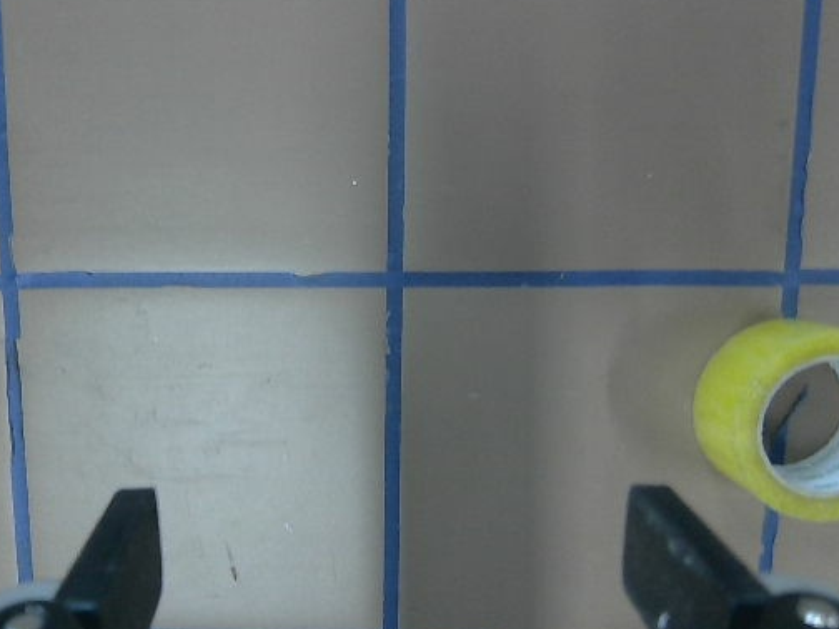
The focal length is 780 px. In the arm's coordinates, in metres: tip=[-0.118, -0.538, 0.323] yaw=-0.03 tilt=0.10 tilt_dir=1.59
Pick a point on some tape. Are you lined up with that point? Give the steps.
Tape: at (811, 488)
Spot straight below the gripper: (368, 324)
Gap right in the picture ~ 0.253 m
Gap up in the picture ~ -0.095 m
Picture right, in the arm's axes = (cos(yaw), sin(yaw)) = (cos(-0.03), sin(-0.03)) = (1.000, -0.030)
Picture up, in the arm's axes = (-sin(yaw), cos(yaw)) = (0.030, 1.000)
Move = gap right * picture right + gap up * picture up = 0.253 * (1.000, -0.030) + (-0.095) * (0.030, 1.000) = (0.250, -0.103) m
Target = tip + move = (-0.118, -0.538) + (0.250, -0.103) = (0.132, -0.641) m
Distance to move = sqrt(0.250**2 + (-0.103)**2) = 0.270 m
Lined up (within 0.02 m)? 0.270 >= 0.02, so no
